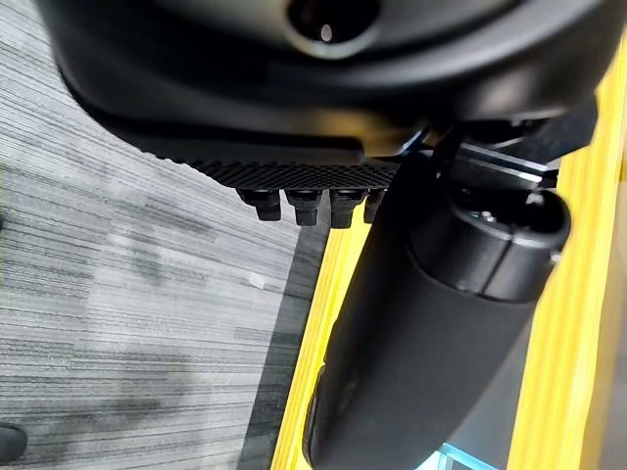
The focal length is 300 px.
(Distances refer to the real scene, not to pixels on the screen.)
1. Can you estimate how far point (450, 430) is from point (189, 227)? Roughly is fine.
~626 millimetres.
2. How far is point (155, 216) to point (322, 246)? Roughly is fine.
~415 millimetres.
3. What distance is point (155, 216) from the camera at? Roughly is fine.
~569 millimetres.
